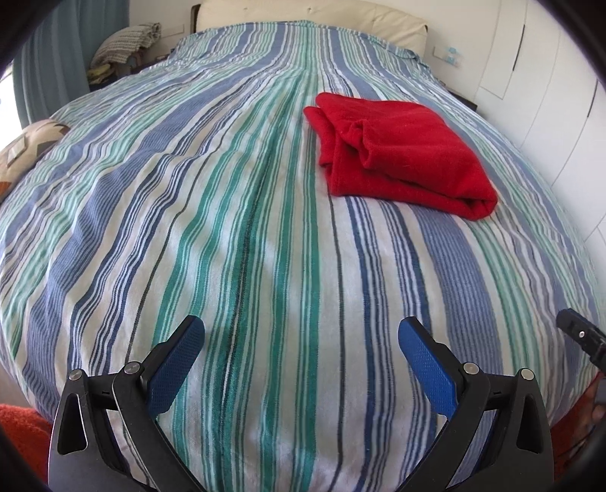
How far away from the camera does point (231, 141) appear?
8.91 inches

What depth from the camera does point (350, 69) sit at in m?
0.715

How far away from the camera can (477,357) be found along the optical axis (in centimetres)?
10.8

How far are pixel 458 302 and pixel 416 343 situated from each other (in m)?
0.076

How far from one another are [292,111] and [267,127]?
7.1 centimetres

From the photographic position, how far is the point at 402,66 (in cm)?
90.7

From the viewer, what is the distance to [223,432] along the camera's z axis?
0.087 meters

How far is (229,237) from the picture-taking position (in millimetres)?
152

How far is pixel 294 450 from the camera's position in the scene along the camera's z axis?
0.277 ft

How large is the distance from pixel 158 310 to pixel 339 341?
10.5 cm

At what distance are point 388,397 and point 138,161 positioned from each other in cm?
30.0

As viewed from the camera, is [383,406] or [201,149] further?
[201,149]

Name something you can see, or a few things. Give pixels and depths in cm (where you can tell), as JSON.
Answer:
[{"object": "patterned cushion", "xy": [27, 148]}, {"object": "bed", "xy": [235, 235], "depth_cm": 15.3}, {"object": "red folded garment", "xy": [402, 151], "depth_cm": 18.1}]

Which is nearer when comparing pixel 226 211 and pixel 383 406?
pixel 383 406

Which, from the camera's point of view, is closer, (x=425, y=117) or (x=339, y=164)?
(x=339, y=164)

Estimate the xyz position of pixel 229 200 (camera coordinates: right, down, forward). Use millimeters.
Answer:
(-53, -40, 174)

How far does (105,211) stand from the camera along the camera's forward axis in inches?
6.08

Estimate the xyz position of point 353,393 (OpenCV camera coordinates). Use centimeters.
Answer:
(2.8, 7.2, 10.1)
